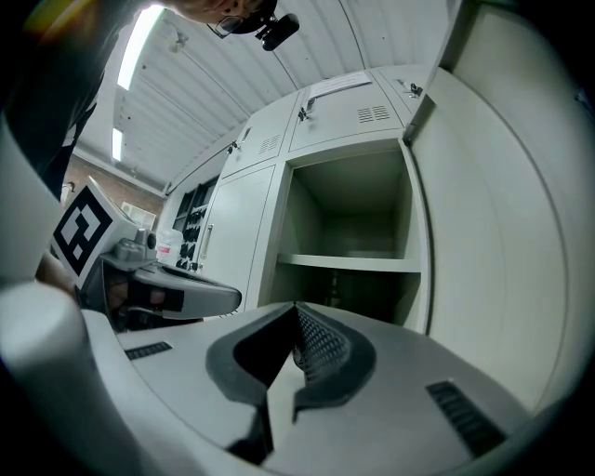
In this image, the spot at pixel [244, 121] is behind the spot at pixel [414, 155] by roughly 144.0 cm.
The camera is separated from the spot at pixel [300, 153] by 28.9 cm.
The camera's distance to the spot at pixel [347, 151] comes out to 24.6 cm.
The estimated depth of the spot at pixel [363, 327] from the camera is 7.0 cm.
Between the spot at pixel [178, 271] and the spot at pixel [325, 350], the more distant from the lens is the spot at pixel [178, 271].
